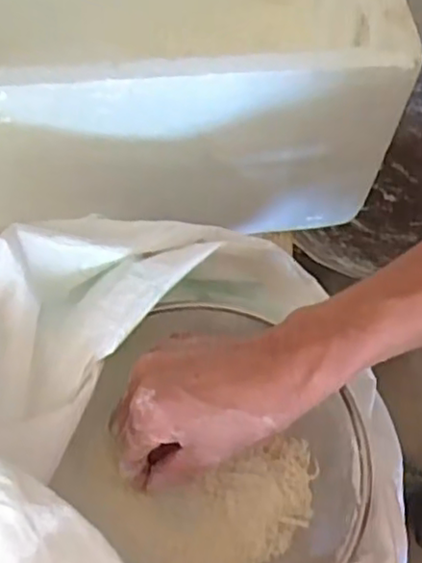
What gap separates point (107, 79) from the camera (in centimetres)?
52.2

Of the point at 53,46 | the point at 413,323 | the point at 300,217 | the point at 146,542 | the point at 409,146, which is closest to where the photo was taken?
the point at 413,323

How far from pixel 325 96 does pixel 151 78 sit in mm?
152

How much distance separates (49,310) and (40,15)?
20.54 inches

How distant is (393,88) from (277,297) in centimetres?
20.7

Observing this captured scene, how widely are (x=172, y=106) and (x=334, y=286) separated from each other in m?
0.581

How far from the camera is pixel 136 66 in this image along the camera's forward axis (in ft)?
1.712

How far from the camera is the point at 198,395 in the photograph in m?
0.400

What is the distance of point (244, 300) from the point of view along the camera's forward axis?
54.5 centimetres

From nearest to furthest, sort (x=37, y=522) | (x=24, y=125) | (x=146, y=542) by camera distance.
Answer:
(x=37, y=522), (x=146, y=542), (x=24, y=125)

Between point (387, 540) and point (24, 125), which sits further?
point (24, 125)

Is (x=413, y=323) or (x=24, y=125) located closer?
(x=413, y=323)

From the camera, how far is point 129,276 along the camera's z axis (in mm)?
448

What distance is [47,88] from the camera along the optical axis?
52.2 centimetres

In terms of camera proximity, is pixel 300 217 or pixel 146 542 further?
pixel 300 217

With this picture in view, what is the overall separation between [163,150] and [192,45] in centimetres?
35.6

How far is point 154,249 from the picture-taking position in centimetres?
48.0

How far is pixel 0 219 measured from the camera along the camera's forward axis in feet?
2.223

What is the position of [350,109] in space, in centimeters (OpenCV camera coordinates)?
(12.5, -15.4, 57.7)

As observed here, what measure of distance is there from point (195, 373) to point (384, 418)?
192 mm

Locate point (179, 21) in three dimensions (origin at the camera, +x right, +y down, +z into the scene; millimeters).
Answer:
(-44, -356, 881)

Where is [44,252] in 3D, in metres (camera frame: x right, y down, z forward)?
(-0.112, -0.021, 0.455)

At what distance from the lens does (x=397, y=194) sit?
52.55 inches
